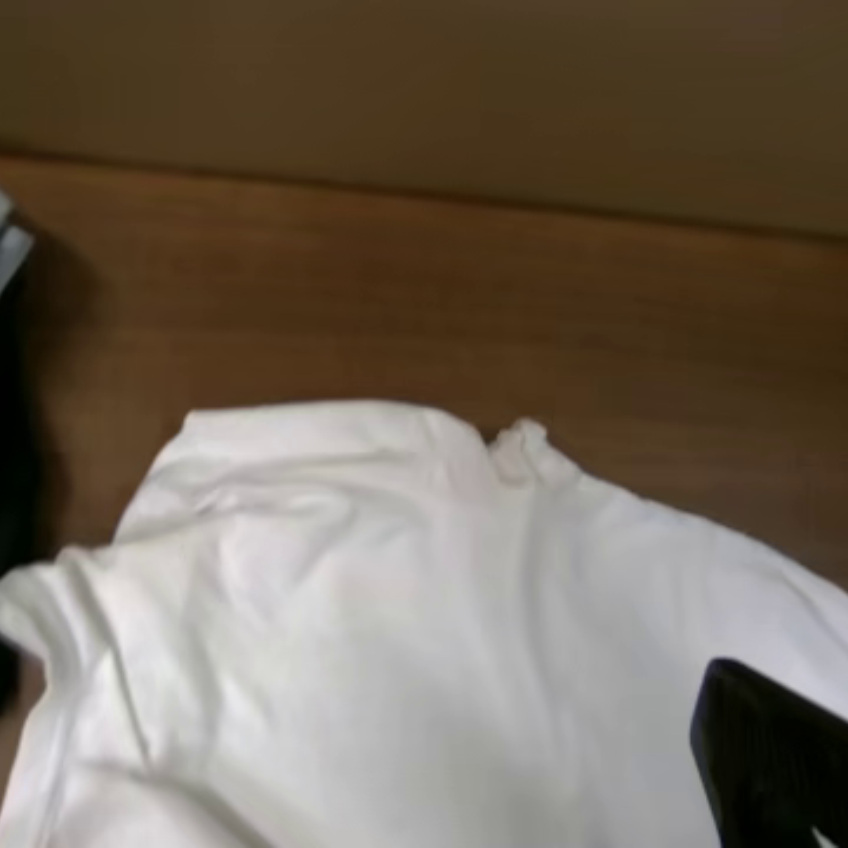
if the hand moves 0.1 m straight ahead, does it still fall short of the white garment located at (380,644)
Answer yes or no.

Yes.

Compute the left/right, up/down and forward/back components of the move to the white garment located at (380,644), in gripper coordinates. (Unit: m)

It's 0.025 m right, 0.194 m down and 0.225 m forward in the gripper's frame.

